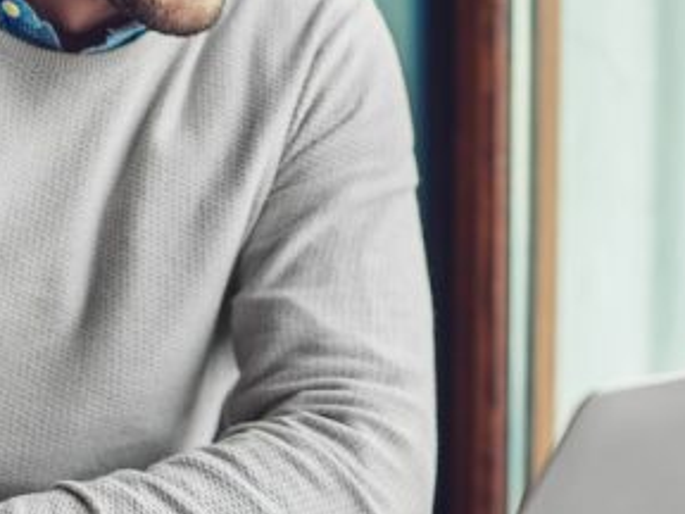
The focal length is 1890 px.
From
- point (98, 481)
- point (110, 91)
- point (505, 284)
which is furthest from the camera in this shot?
point (505, 284)

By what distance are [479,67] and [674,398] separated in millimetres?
1228

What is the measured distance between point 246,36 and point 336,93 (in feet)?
0.29

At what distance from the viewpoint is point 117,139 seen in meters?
1.47

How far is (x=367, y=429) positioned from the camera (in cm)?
134

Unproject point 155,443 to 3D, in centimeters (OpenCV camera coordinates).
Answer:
(-14, 15, 147)

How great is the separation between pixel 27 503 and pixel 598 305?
1103mm

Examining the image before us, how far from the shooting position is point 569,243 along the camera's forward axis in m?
2.14

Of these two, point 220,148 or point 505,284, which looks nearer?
point 220,148

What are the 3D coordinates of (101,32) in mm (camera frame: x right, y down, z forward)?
(-192, -179, 1496)

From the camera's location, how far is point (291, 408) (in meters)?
1.36

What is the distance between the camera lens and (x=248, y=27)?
1.54 meters

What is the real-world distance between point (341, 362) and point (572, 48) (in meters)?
0.82

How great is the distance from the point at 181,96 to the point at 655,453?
2.20ft

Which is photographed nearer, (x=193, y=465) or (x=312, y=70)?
(x=193, y=465)

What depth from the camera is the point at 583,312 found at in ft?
7.07

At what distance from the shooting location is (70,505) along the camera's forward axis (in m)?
1.20

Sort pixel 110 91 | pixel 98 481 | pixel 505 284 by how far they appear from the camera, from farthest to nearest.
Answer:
1. pixel 505 284
2. pixel 110 91
3. pixel 98 481

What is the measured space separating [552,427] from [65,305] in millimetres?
822

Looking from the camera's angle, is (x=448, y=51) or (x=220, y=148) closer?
(x=220, y=148)

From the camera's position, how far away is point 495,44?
6.89 ft

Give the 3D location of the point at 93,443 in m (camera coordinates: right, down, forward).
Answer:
(-0.19, 0.14, 1.44)

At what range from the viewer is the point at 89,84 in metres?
1.47
